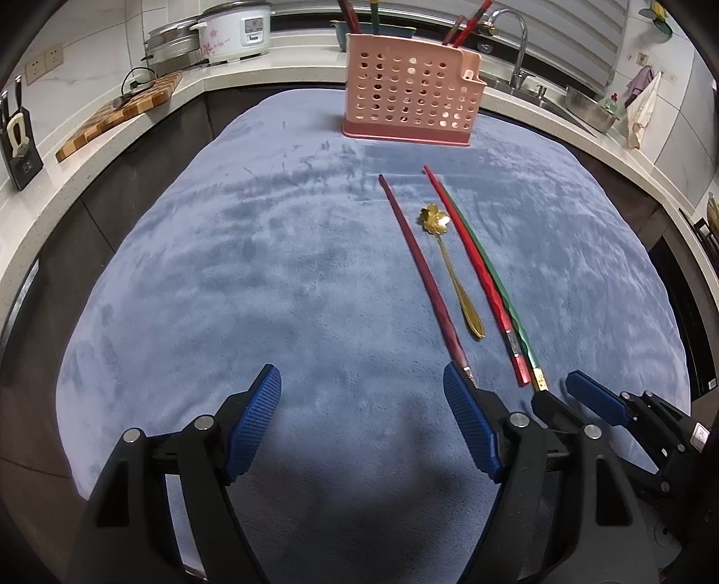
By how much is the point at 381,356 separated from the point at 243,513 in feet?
0.408

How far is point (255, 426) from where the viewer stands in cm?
8.7

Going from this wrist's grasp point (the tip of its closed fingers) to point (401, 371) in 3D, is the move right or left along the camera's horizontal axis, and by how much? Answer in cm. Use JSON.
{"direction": "right", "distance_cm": 2.4}

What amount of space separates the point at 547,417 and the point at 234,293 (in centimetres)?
21.5

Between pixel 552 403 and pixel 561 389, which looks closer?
pixel 552 403

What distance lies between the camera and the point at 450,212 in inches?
9.31

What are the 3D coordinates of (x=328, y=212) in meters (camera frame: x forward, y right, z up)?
(0.226, -0.027, 0.067)

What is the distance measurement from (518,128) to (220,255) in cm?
62.3

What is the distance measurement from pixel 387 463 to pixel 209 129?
824 mm

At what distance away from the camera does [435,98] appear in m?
0.280

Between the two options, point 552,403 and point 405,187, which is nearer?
point 552,403

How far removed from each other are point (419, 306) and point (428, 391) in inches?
2.28

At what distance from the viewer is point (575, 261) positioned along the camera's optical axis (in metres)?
0.223

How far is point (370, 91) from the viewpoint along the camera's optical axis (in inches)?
10.79

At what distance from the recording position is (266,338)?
16.1cm

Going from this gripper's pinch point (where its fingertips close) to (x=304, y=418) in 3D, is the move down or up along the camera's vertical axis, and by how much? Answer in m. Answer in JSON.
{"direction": "down", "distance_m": 0.035}

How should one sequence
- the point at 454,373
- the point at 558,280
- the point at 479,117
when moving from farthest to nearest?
the point at 479,117
the point at 558,280
the point at 454,373

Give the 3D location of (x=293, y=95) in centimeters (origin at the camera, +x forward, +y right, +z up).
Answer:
(45.7, -13.9, 40.9)

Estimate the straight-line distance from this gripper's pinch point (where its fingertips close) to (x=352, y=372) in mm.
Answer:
27

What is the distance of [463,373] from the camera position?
0.106 m

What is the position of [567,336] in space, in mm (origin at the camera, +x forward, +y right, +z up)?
(175, 167, -36)

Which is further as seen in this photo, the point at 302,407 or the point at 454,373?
the point at 302,407

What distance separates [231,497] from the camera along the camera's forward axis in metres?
0.106

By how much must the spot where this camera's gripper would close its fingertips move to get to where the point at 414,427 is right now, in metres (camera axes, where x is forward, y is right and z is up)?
(0.009, 0.031, -0.041)

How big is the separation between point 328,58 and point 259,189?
598mm

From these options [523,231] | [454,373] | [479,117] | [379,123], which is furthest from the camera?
[479,117]

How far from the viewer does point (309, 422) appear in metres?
0.137
